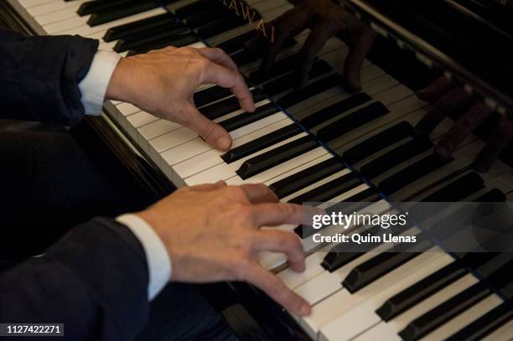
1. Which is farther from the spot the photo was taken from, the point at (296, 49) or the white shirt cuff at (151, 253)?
The point at (296, 49).
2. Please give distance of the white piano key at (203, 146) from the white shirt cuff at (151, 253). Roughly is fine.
22 cm.
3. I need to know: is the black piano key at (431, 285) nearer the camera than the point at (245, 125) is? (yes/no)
Yes.
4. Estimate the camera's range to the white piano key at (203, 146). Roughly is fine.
111 cm.
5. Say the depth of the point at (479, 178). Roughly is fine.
97 cm.
